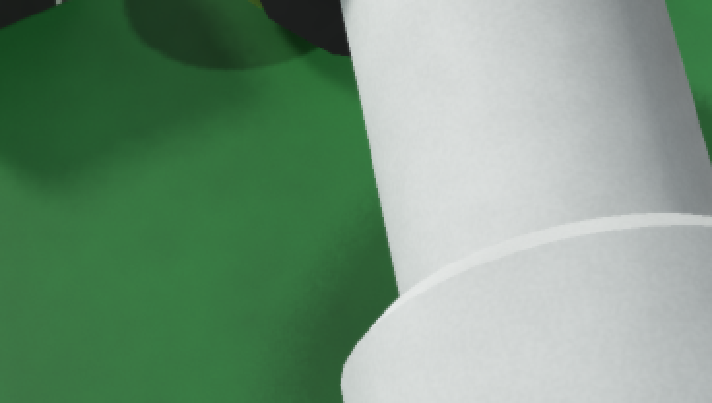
What's the camera's distance to the point at (x=352, y=281)?
(A) 127.7 cm
(B) 34.5 cm
(C) 66.3 cm
(D) 245.8 cm
Answer: C
Need the closer of the point at (x=334, y=64) and the point at (x=687, y=179) to the camera.
(A) the point at (x=334, y=64)
(B) the point at (x=687, y=179)
Answer: B
Please report the distance between the lens and the point at (x=482, y=307).
(A) 60.6 cm
(B) 30.3 cm
Answer: B
